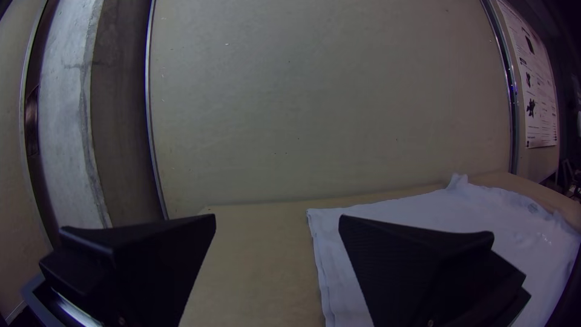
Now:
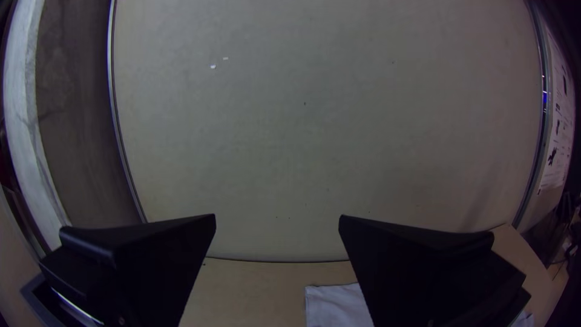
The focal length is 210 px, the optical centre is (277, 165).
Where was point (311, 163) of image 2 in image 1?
[299, 102]
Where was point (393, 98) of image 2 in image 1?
[354, 53]
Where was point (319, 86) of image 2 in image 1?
[299, 49]
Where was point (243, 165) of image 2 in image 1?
[248, 108]
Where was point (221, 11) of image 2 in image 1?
[232, 11]
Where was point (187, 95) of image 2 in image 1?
[207, 63]
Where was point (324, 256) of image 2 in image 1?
[322, 194]
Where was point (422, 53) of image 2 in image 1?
[372, 24]
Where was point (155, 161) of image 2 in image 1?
[176, 115]
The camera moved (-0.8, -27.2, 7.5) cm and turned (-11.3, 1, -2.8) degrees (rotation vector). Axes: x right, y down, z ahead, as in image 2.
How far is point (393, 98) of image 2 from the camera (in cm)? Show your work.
Same point in image 1: (354, 53)
Lens distortion: too large to triangulate
Estimated depth ≈ 37.5 cm
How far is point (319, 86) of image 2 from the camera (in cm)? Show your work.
Same point in image 1: (299, 49)
Lens distortion: too large to triangulate
Estimated depth ≈ 38.2 cm
